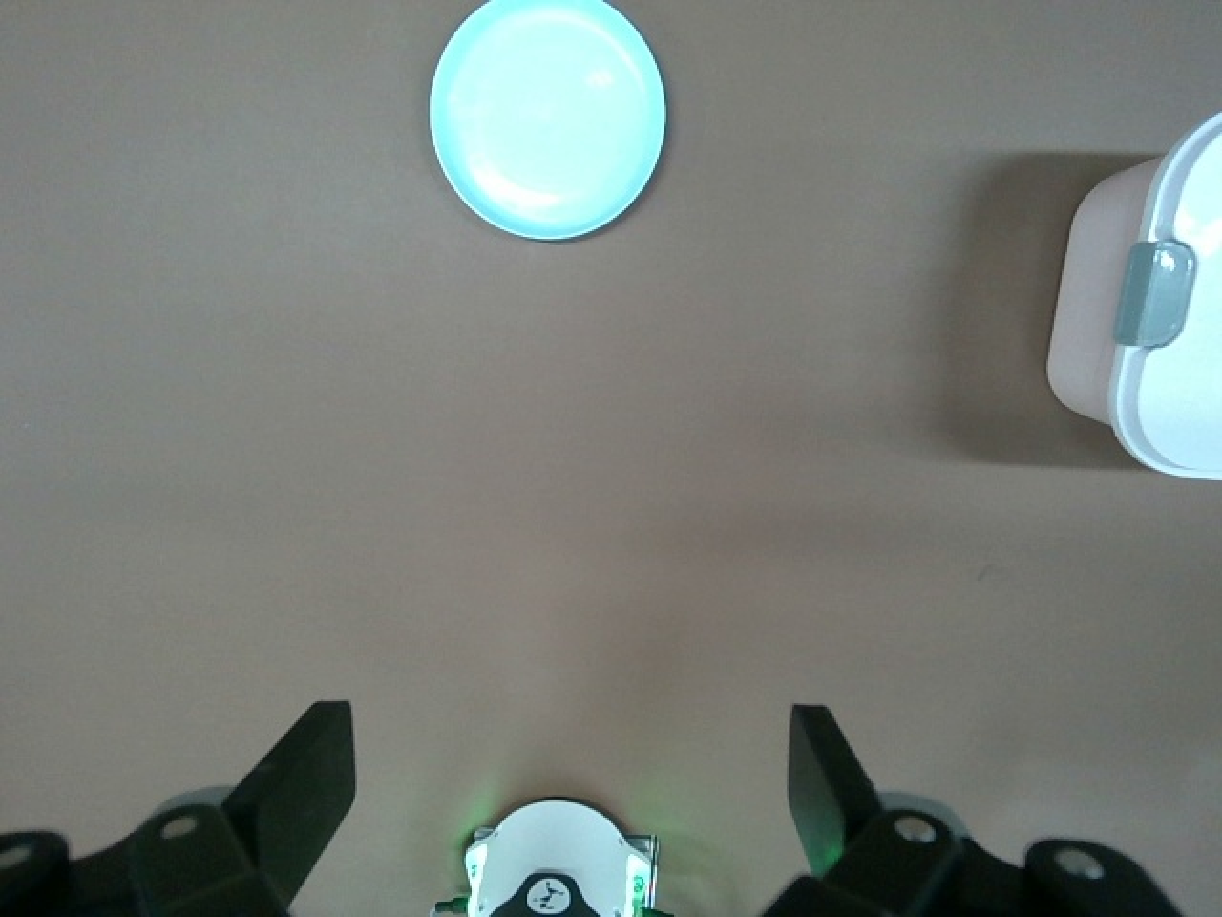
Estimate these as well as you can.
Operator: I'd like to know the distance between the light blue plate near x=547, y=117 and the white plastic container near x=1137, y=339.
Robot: 453 mm
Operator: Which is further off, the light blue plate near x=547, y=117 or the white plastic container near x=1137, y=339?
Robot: the light blue plate
